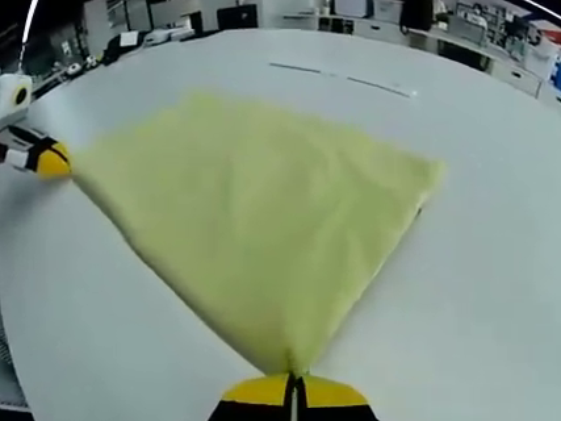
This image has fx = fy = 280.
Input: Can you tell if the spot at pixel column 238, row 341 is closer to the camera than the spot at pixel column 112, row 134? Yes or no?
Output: Yes.
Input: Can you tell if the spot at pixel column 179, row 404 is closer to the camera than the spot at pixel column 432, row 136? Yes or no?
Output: Yes.
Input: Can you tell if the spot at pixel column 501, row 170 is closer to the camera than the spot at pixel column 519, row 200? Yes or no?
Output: No.
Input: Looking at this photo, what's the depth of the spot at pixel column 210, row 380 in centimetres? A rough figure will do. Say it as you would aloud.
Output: Twelve centimetres.
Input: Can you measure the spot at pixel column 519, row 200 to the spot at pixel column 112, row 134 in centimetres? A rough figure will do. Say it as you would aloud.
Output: Fifty-one centimetres.
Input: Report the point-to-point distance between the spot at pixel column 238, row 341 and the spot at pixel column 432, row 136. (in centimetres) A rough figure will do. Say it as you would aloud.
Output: Thirty centimetres.
